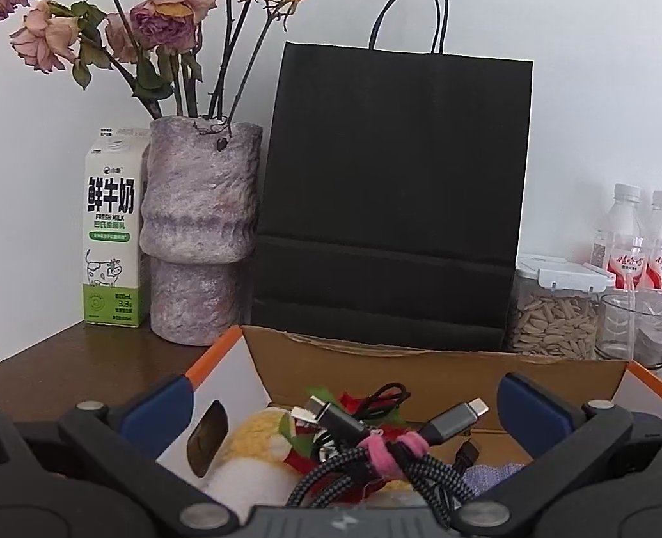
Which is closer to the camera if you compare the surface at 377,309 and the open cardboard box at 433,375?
The open cardboard box at 433,375
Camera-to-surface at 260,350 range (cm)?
Approx. 36.5 centimeters
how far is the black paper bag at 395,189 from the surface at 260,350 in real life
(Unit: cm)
Approx. 19.9 centimeters
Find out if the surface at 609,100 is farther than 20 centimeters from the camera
Yes
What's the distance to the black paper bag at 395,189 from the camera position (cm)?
Approx. 44.8 centimeters
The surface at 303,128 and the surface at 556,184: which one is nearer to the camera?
The surface at 303,128
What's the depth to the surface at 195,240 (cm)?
Approx. 46.6 centimeters
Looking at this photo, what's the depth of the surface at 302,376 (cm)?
Approx. 36.7 centimeters
